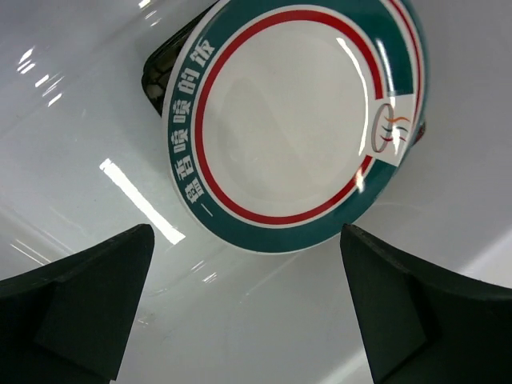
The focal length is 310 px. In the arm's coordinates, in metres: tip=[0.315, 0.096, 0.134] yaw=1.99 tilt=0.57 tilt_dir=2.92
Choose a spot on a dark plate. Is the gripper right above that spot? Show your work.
Dark plate: pixel (158, 70)
Spot straight below the gripper: (211, 177)
Offset right in the image: about -0.024 m
Offset up in the image: about 0.067 m
Image right, in the arm's axes = (cos(yaw), sin(yaw)) = (cos(1.99), sin(1.99)) = (-0.407, 0.913)
Image up, in the arm's axes = (-sin(yaw), cos(yaw)) = (-0.913, -0.407)
Move = offset right * image right + offset up * image up = -0.024 * (-0.407, 0.913) + 0.067 * (-0.913, -0.407) = (-0.051, -0.049) m
New position = tip + move = (0.315, 0.096) + (-0.051, -0.049) = (0.264, 0.047) m
Distance to move = sqrt((-0.051)^2 + (-0.049)^2) = 0.071 m
Lined up (within 0.02 m)? 0.071 >= 0.02, so no
